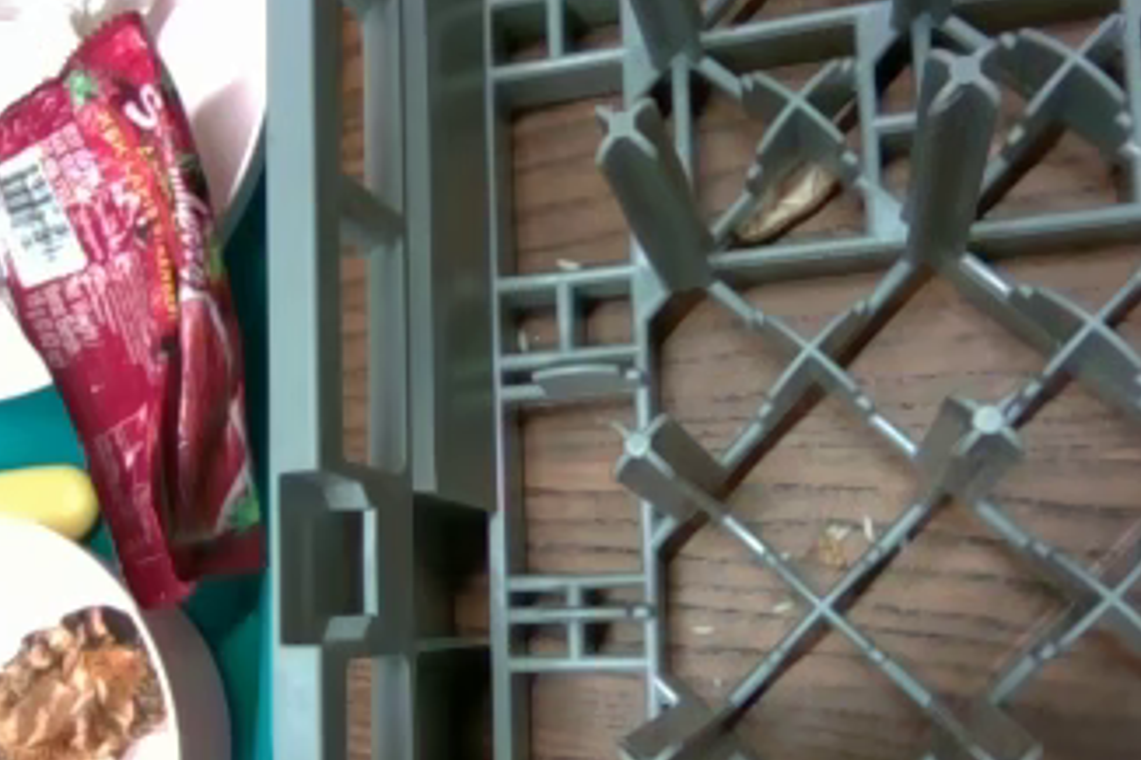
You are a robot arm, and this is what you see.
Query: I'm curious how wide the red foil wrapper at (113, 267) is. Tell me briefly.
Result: The red foil wrapper at (113, 267) measures 4.8 centimeters across.
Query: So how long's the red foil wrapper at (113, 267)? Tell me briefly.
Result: The real-world length of the red foil wrapper at (113, 267) comes to approximately 12.5 centimeters.
